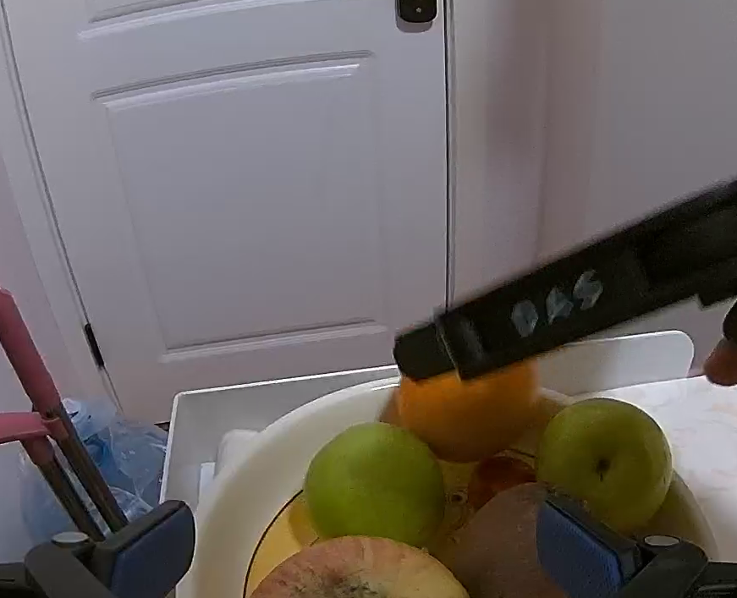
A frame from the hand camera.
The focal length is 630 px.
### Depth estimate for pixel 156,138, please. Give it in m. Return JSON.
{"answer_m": 1.076}

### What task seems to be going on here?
Someone seems to be holding a black object over a bowl of fruit, perhaps to place it there or take it away.

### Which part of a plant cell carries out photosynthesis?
The chloroplast

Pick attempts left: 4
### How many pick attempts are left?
There are 4 pick attempts left.

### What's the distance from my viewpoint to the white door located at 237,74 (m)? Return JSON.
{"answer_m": 1.041}

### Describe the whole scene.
A pale bowl of fruit, including green and orange ones, sits in front of a closed white door. A black object with light lettering reaches in from the right above the fruit, and two gripper fingers with blue pads show at the bottom. On the left are pink-handled metal poles and a bluish plastic bag.

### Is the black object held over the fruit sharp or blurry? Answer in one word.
Blurry

